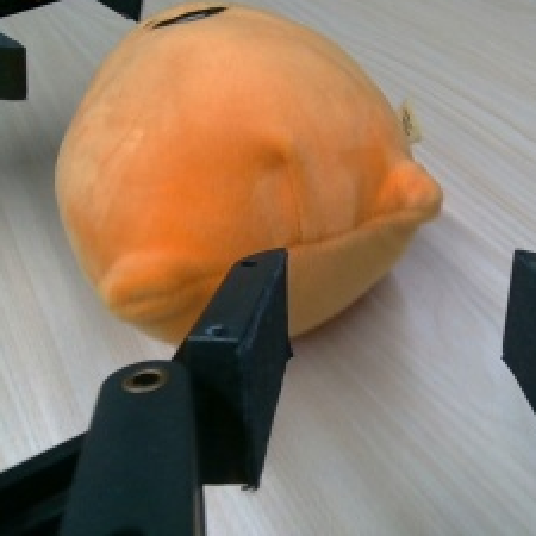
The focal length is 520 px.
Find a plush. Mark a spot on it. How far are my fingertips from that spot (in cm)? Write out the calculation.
Where the fingertips would meet: pixel (388, 280), depth ≈ 11.2 cm
Plush: pixel (234, 158), depth ≈ 14.6 cm
Forward = object depth - fingertip depth = 14.6 - 11.2 = 3.4 cm
Right of the fingertips ≈ -4.0 cm
Down from the fingertips ≈ -3.2 cm
Distance = √(forward² + right² + down²) = √(3.4² + (-4.0)² + (-3.2)²) = 6.1 cm
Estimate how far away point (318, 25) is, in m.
0.41
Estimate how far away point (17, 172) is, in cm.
30.2
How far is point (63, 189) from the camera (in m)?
0.16
